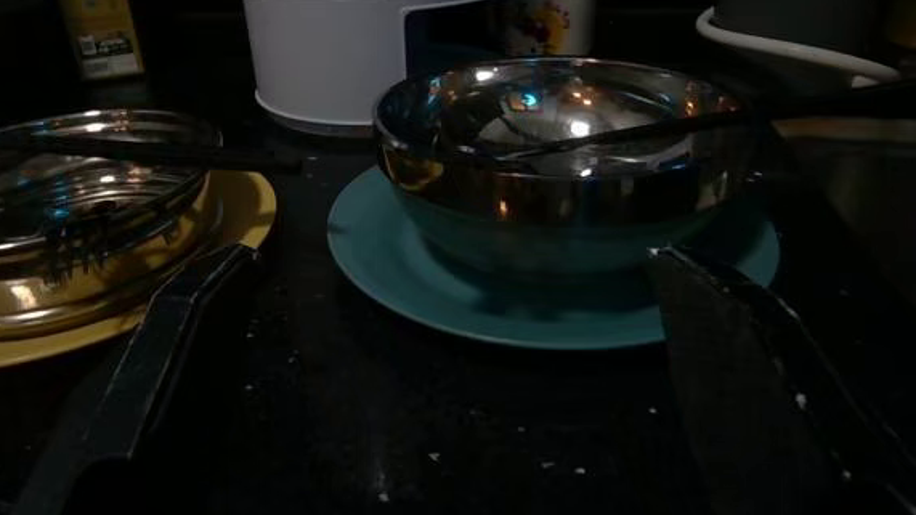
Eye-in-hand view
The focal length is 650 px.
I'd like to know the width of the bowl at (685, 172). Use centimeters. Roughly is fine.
about 15 cm
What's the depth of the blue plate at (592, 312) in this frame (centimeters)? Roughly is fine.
about 28 cm
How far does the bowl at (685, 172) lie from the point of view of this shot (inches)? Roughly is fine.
about 9 in
